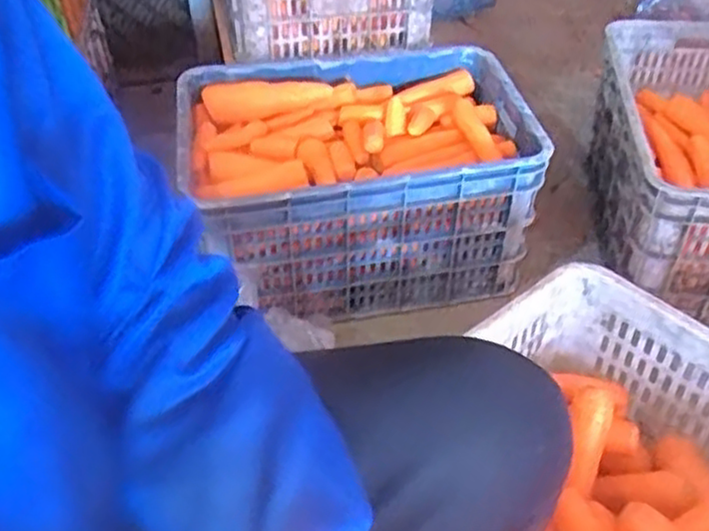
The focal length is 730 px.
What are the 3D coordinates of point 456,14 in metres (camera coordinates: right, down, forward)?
(0.266, -0.653, 1.891)

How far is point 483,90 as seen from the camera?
4.098ft

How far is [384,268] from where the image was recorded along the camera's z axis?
112.2 cm

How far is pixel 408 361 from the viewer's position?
467mm

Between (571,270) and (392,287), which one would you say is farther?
(392,287)

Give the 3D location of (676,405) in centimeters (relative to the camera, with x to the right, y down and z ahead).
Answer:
(36.7, 16.0, 82.9)

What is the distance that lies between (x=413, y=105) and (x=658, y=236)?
44.1 centimetres

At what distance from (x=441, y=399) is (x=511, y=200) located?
66.8 cm

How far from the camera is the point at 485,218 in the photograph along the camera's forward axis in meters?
1.092

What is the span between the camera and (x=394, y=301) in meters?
1.164

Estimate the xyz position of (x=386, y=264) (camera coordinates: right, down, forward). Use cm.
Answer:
(5.0, -0.2, 111.8)

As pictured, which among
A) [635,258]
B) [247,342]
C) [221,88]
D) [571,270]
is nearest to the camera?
[247,342]

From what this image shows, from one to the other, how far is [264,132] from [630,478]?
0.749m

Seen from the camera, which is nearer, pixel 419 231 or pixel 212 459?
pixel 212 459

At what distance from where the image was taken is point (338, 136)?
3.830 ft

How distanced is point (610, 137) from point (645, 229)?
27.5 centimetres

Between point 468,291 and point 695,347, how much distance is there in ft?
1.502

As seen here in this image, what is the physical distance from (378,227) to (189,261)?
681 mm

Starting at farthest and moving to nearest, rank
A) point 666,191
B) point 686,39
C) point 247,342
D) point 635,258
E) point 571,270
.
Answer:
1. point 686,39
2. point 635,258
3. point 666,191
4. point 571,270
5. point 247,342

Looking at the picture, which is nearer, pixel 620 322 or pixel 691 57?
pixel 620 322

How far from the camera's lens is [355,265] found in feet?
3.612

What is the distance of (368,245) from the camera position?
1.084 meters

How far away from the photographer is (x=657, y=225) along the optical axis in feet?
3.365
